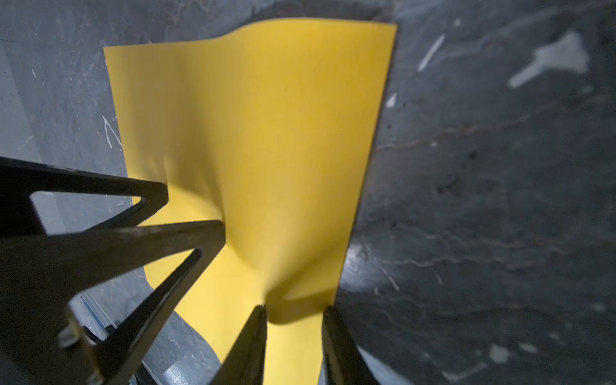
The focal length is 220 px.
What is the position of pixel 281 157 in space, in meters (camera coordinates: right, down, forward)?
(-0.005, -0.013, 0.085)

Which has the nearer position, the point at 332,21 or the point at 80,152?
the point at 332,21

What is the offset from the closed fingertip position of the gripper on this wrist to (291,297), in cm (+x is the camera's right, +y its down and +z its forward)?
(-0.1, -0.4, 0.8)

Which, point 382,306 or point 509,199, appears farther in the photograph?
point 382,306

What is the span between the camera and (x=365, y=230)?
7.6 cm

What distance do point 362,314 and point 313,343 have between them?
33mm

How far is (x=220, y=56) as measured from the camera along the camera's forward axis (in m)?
0.091

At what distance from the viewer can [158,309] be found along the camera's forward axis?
0.090 meters

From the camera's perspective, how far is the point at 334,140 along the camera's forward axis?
7.3cm

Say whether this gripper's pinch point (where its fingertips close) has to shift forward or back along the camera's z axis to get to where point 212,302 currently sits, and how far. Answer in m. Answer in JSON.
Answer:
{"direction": "forward", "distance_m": 0.056}

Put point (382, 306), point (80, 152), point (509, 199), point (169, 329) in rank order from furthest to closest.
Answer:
point (80, 152)
point (169, 329)
point (382, 306)
point (509, 199)

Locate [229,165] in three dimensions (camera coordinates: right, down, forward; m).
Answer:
(-0.031, -0.012, 0.103)

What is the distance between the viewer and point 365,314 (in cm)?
8.5

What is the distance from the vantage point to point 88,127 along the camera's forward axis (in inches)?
8.11

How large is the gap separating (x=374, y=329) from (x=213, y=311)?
11.6cm

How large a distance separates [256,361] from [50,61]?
333mm

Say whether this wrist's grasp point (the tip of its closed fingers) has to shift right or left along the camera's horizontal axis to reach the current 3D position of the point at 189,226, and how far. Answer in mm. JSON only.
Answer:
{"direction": "left", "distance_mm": 45}

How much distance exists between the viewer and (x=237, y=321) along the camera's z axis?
0.135 metres

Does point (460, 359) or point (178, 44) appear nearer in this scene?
point (460, 359)

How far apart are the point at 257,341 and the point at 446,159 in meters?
0.080

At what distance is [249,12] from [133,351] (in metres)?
0.125

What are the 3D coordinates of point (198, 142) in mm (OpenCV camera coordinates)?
(-50, -25, 113)

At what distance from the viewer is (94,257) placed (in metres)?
0.060

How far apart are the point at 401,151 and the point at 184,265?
10.2 centimetres

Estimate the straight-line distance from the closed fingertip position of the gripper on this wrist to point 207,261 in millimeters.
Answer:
49

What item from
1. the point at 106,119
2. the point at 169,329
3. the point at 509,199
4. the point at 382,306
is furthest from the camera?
the point at 169,329

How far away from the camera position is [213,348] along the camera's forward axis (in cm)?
17.0
